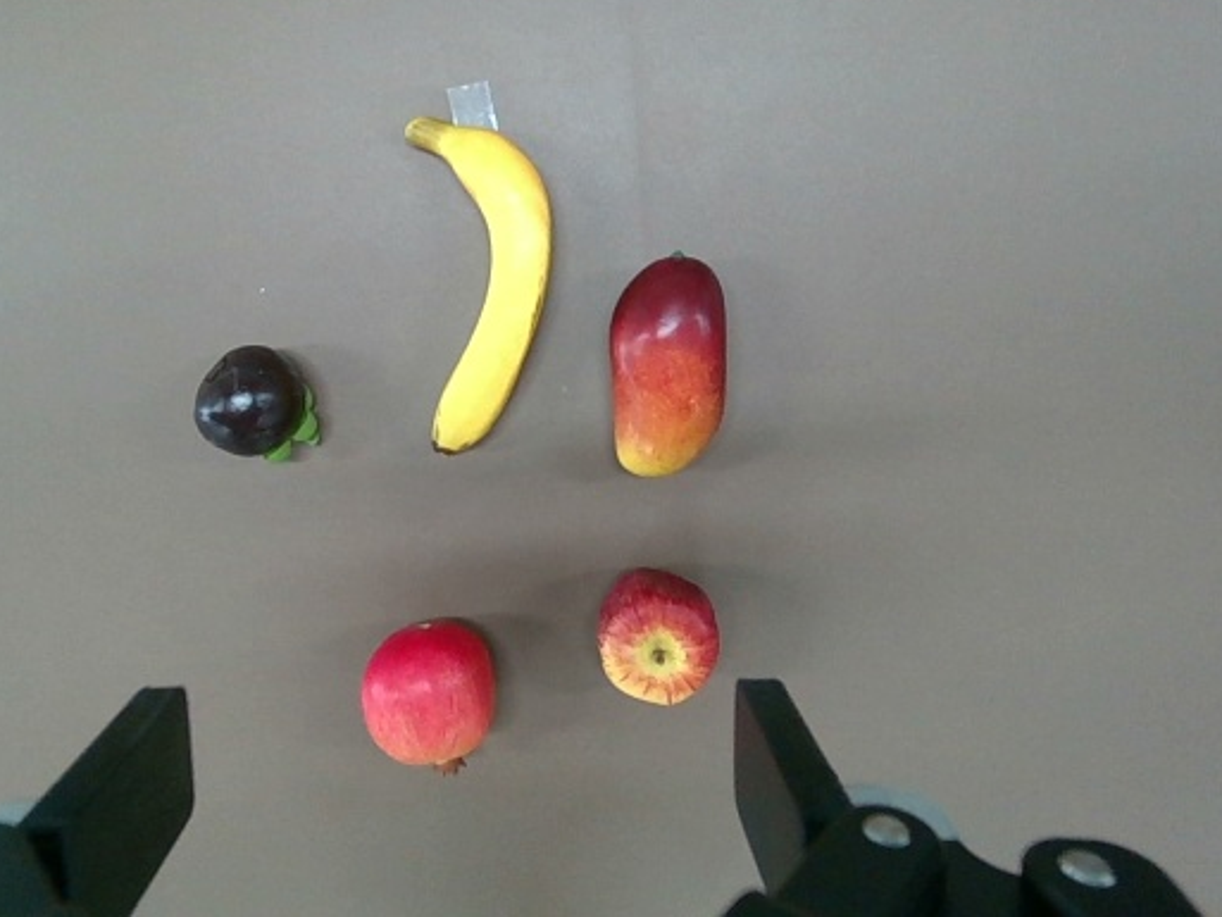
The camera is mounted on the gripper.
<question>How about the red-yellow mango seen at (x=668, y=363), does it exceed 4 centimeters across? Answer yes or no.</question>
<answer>yes</answer>
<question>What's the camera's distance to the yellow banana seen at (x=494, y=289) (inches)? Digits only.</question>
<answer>20.0</answer>
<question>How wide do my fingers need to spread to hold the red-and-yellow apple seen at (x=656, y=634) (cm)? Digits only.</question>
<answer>6.6</answer>
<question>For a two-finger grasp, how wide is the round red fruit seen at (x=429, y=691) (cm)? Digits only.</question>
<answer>7.6</answer>
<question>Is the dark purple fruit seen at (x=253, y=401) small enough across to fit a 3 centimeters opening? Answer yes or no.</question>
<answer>no</answer>
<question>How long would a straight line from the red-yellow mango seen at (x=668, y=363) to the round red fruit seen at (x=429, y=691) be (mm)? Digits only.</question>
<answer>221</answer>
